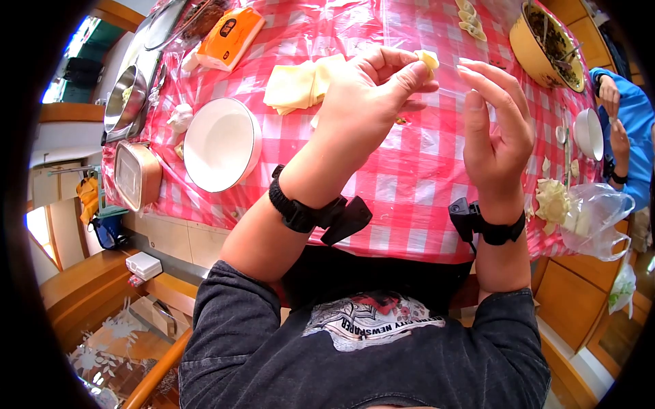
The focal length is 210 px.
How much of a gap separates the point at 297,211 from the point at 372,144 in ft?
0.314

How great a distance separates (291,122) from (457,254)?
13.45 inches

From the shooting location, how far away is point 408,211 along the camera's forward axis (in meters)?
0.302

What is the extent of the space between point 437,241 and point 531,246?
23.3 cm

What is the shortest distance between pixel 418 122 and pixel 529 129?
0.174 metres

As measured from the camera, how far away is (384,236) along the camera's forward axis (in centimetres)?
31.2

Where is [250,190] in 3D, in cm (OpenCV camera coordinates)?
(-15.4, -2.0, 30.6)

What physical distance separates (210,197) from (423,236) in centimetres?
36.2

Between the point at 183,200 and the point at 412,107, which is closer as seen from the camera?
the point at 412,107

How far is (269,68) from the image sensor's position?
0.880ft

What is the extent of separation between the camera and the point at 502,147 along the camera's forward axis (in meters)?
0.143

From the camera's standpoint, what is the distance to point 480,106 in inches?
5.24

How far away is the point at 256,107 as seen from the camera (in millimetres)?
275

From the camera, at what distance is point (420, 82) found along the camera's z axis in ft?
0.513

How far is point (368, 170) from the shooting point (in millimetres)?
294

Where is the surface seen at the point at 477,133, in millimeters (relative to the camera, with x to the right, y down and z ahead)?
(108, -59, 145)

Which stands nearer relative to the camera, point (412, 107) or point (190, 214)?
point (412, 107)

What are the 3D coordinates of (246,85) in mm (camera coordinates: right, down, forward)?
(-164, -191, 270)

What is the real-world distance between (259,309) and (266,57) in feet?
1.239

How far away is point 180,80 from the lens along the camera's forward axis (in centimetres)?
26.0
